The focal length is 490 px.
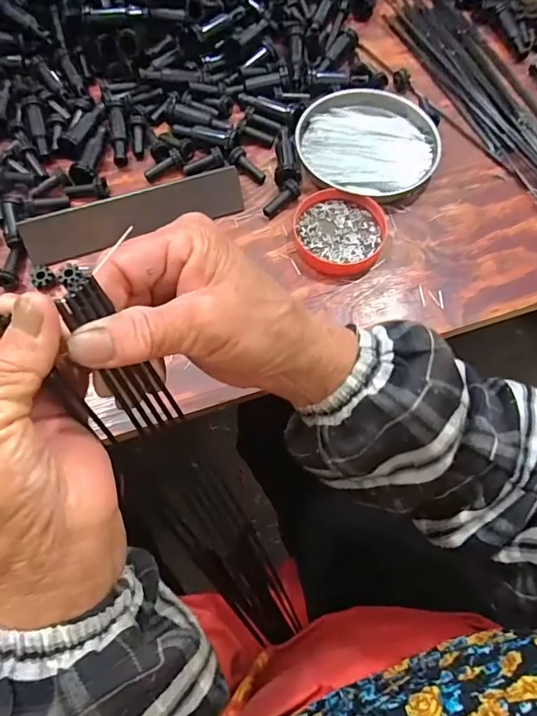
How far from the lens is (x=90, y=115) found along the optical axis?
47.6cm

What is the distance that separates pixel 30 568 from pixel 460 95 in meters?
0.564

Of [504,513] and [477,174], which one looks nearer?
[504,513]

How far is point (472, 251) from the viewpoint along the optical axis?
16.97 inches

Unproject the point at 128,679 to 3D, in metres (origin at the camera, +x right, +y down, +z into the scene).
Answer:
(-0.056, 0.128, 0.193)

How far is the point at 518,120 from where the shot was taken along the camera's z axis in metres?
0.490

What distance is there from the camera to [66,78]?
1.632 ft

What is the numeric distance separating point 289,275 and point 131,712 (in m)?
0.317

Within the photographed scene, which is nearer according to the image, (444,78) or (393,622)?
(393,622)

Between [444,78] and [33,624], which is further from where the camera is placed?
[444,78]

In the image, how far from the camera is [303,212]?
0.437 m

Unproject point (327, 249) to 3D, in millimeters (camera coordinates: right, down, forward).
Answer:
(52, -95, 424)

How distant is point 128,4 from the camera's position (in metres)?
0.499

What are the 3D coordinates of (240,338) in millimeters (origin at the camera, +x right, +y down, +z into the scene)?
(-12, -9, 212)

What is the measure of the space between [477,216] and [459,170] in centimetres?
5.5

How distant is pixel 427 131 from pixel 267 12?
228 millimetres

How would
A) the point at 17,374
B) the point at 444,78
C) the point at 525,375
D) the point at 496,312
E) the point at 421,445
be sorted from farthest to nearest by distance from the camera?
the point at 525,375 > the point at 444,78 > the point at 496,312 > the point at 421,445 > the point at 17,374

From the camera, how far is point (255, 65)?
0.502m

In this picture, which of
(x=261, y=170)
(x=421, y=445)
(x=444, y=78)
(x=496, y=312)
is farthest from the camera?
(x=444, y=78)

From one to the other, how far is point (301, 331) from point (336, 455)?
0.076 m

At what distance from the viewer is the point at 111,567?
0.215 m

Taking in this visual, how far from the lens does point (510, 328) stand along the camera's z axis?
4.056 ft

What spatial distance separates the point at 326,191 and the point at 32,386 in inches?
12.93
